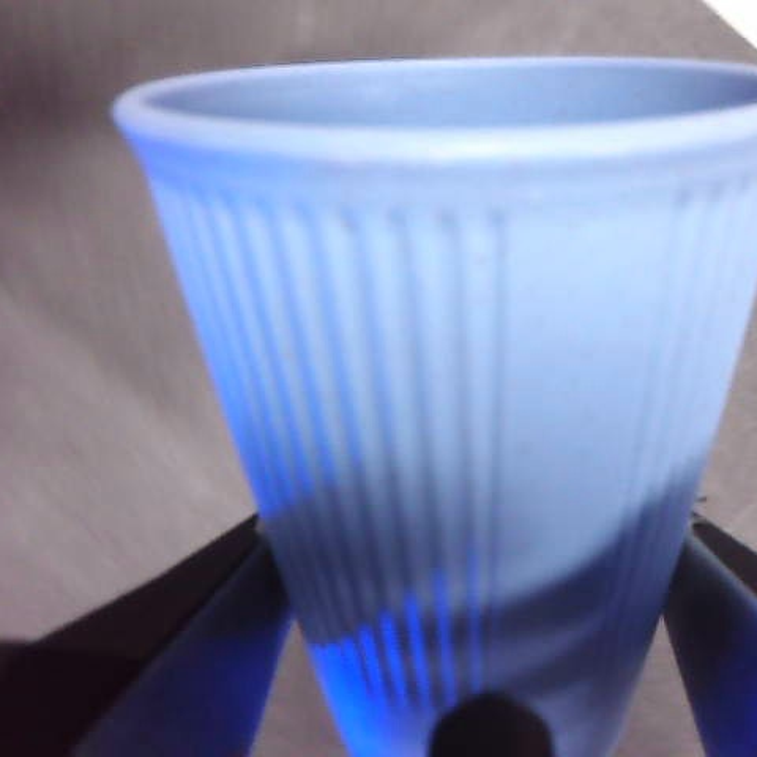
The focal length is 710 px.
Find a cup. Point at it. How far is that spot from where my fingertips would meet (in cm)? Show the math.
Where the fingertips would meet: pixel (478, 513), depth ≈ 13.4 cm
Cup: pixel (469, 276), depth ≈ 5.8 cm
Ahead = object depth - fingertip depth = 5.8 - 13.4 = -7.6 cm
Right of the fingertips ≈ -0.1 cm
Down from the fingertips ≈ -3.4 cm
Straight-line distance = sqrt(ahead^2 + right^2 + down^2) = sqrt((-7.6)^2 + (-0.1)^2 + (-3.4)^2) = 8.3 cm
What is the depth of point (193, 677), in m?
0.09
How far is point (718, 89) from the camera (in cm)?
9.3
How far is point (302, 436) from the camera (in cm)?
7.2
